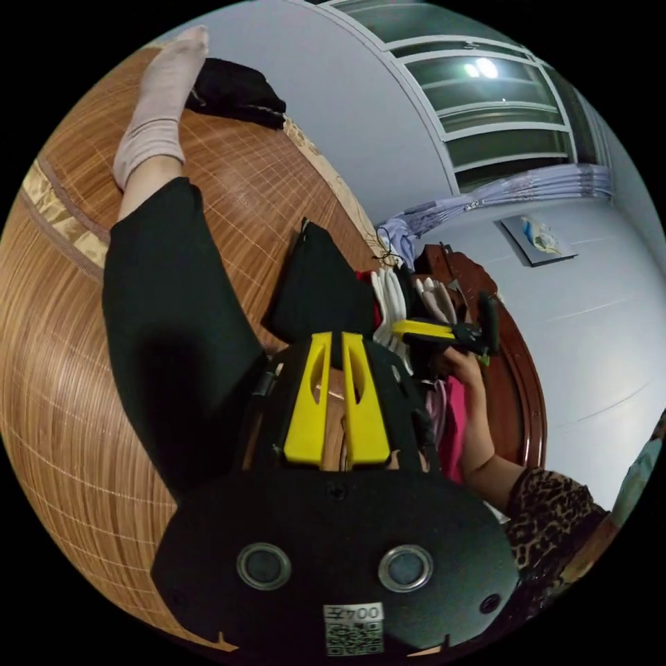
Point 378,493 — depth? Roughly 44mm.
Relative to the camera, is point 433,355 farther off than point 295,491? Yes.
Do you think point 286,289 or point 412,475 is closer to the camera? point 412,475
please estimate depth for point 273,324 Depth: 256mm.
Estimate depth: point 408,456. Around 60mm.
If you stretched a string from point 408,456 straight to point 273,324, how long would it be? approx 234mm
